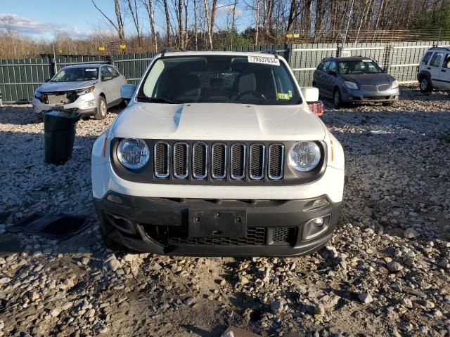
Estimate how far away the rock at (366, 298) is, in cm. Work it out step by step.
Edge pixels: (358, 297), (372, 297)
True span ≈ 10.6 cm
Span in pixels = 372 - 358 = 14 px
Focal length ≈ 400 px
Depth = focal length · true span / span in pixels = 400 · 10.6 / 14 = 302.9 cm
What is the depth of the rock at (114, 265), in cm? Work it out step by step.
Edge pixels: (109, 269), (118, 260)
True span ≈ 11.0 cm
Span in pixels = √((118 - 109)² + (269 - 260)²) = 13 px
Depth = focal length · true span / span in pixels = 400 · 11.0 / 13 = 338.5 cm
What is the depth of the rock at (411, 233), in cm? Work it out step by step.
Edge pixels: (403, 233), (418, 233)
True span ≈ 15.3 cm
Span in pixels = 418 - 403 = 15 px
Depth = focal length · true span / span in pixels = 400 · 15.3 / 15 = 408.0 cm
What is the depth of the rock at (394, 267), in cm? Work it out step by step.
Edge pixels: (386, 266), (403, 266)
True span ≈ 14.2 cm
Span in pixels = 403 - 386 = 17 px
Depth = focal length · true span / span in pixels = 400 · 14.2 / 17 = 334.1 cm
